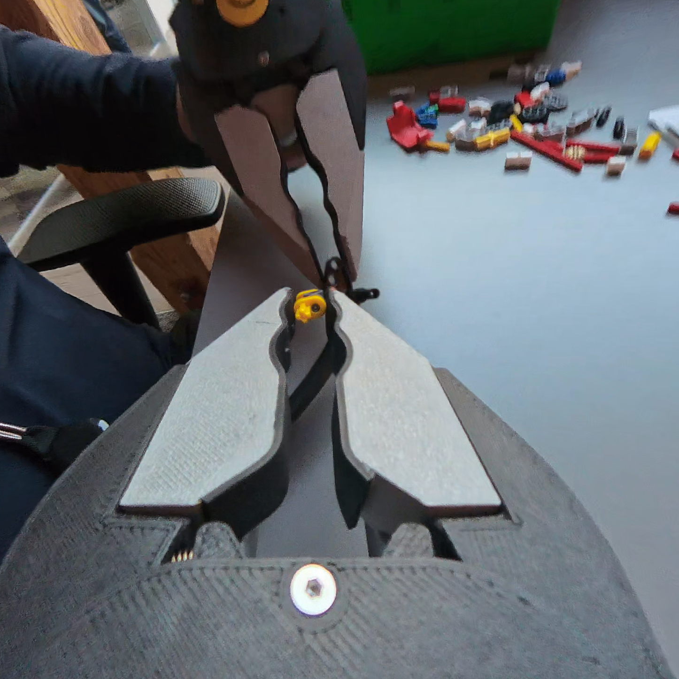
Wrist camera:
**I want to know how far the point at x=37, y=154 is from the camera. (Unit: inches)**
~12.8 inches

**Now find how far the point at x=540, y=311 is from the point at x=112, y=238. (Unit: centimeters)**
~37.3 centimeters

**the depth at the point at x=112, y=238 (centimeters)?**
~35.7 centimeters

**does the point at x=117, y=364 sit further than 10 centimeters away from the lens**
yes

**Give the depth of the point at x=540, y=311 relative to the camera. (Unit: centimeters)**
~20.7 centimeters

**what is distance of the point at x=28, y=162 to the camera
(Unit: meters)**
~0.330 meters

